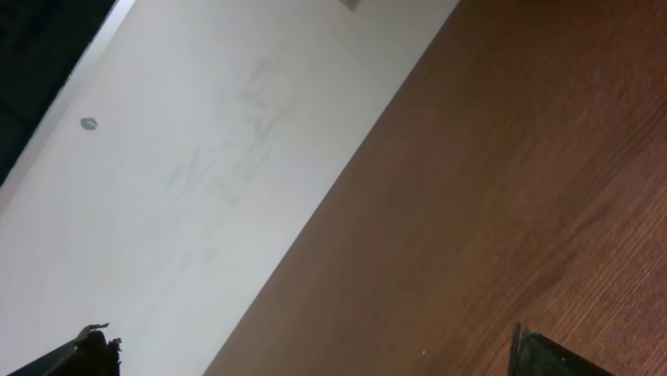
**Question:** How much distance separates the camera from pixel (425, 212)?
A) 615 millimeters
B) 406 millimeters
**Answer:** B) 406 millimeters

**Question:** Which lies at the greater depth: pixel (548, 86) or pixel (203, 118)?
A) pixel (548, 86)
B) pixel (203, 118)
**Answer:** B) pixel (203, 118)

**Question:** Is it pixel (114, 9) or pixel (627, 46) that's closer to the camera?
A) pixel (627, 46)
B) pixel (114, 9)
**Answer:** A) pixel (627, 46)

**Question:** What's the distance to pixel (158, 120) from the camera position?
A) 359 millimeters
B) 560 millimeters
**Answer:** B) 560 millimeters

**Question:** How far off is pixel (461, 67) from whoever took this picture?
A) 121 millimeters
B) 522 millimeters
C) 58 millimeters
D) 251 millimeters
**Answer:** B) 522 millimeters

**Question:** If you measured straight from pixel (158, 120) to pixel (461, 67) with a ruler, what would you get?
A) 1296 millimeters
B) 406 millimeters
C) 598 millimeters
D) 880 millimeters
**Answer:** B) 406 millimeters

